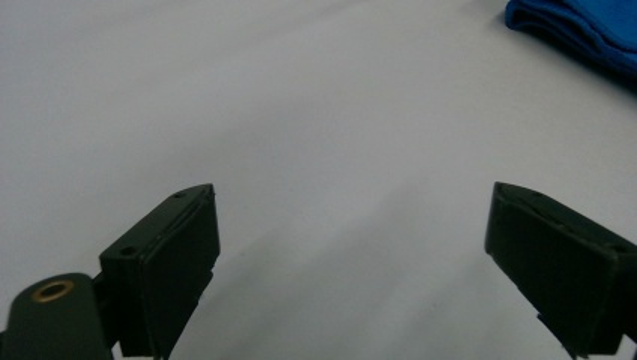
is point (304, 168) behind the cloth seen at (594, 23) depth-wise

no

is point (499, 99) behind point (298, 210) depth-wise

yes

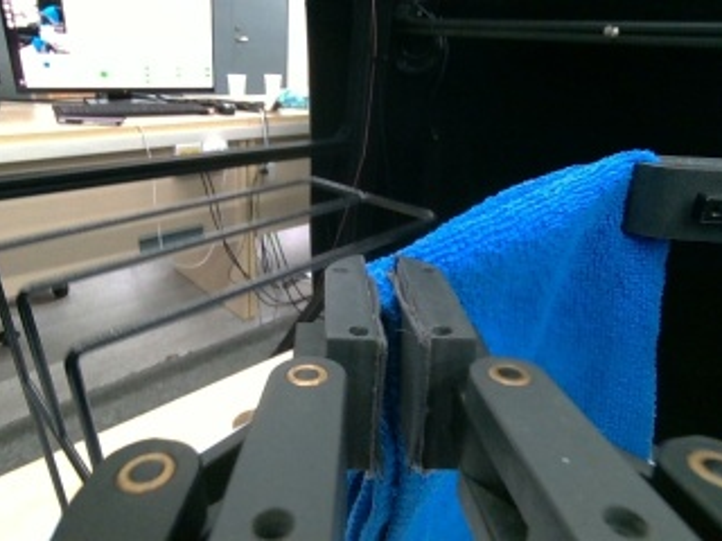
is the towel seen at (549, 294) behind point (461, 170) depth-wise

no

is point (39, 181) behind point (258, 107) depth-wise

no

